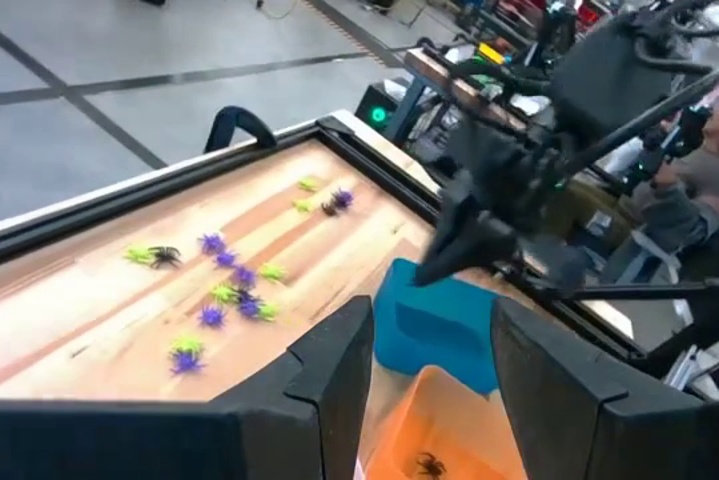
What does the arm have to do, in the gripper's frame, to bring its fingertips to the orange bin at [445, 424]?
Right: 4.1 cm; down: 28.5 cm; forward: 27.2 cm
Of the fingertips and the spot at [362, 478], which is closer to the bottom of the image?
The spot at [362, 478]
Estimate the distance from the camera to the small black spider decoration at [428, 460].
44.1 cm
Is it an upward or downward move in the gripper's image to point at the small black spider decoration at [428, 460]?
Down
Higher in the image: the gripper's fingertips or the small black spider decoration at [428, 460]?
The gripper's fingertips
